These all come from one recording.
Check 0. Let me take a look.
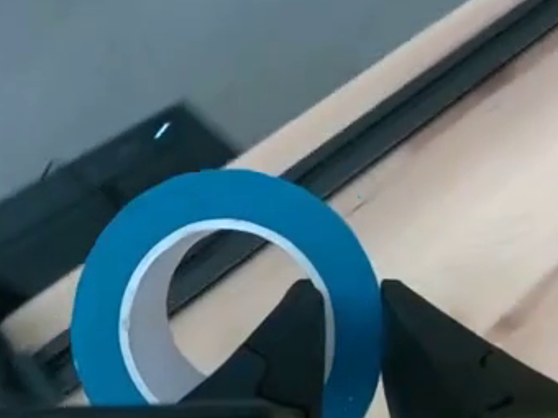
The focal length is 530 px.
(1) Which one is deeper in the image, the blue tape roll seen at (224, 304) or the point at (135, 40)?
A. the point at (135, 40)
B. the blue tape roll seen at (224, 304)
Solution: A
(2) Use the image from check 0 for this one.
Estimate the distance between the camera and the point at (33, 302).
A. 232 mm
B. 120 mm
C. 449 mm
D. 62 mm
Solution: A
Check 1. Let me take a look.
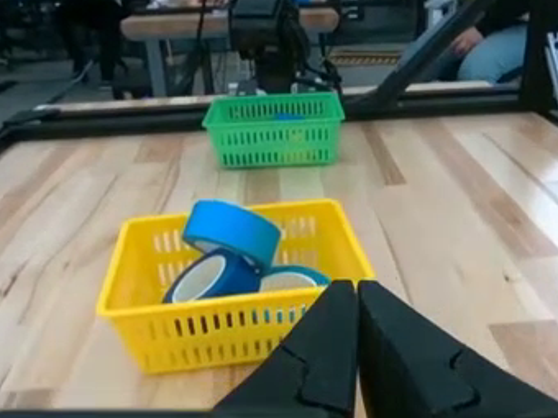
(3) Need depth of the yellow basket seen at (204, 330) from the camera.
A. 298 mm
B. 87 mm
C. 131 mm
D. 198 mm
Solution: A
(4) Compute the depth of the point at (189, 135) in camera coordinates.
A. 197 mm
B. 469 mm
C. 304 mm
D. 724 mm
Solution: D
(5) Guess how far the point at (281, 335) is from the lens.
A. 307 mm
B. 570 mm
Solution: A
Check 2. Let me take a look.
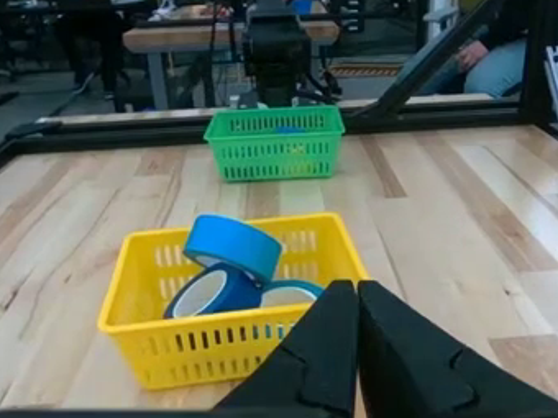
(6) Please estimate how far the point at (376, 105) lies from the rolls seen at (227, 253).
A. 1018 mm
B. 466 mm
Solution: B
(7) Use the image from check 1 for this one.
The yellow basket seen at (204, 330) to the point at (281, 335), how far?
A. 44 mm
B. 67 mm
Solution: A
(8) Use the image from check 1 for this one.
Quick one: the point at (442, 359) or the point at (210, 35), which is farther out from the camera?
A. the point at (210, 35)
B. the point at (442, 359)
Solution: A
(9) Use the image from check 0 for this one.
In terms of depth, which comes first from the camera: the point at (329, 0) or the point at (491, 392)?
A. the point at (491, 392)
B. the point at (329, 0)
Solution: A
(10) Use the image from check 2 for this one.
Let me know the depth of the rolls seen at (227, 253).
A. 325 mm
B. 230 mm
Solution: A
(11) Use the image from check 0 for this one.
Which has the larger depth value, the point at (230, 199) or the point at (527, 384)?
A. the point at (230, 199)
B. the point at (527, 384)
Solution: A
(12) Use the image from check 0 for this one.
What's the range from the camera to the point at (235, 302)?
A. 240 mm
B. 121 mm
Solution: A
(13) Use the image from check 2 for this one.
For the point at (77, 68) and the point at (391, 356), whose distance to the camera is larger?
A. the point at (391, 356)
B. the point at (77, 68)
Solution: B
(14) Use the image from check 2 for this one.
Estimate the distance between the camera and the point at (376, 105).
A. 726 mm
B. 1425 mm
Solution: A
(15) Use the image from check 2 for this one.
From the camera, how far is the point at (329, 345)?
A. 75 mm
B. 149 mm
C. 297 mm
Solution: A
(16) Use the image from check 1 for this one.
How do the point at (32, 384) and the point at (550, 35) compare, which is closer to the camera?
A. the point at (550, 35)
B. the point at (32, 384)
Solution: B
